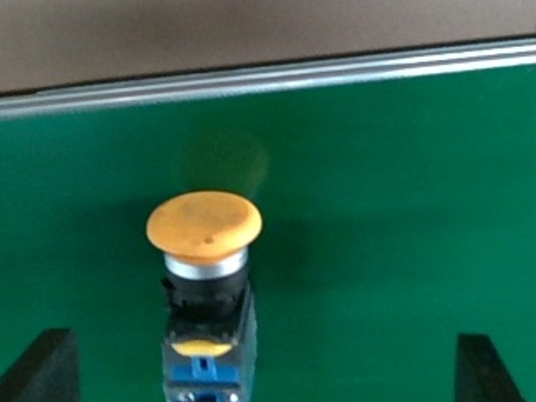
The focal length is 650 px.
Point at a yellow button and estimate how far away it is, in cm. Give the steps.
Location: (202, 226)
Edge pixels: (147, 227), (260, 227)
Size in the image = 260 - 147 = 113 px
Physical size ≈ 3.9 cm
Depth = focal length × physical size / size in the image = 650 × 3.9 / 113 = 22.4 cm
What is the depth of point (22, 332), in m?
0.258
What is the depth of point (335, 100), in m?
0.227
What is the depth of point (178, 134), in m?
0.230
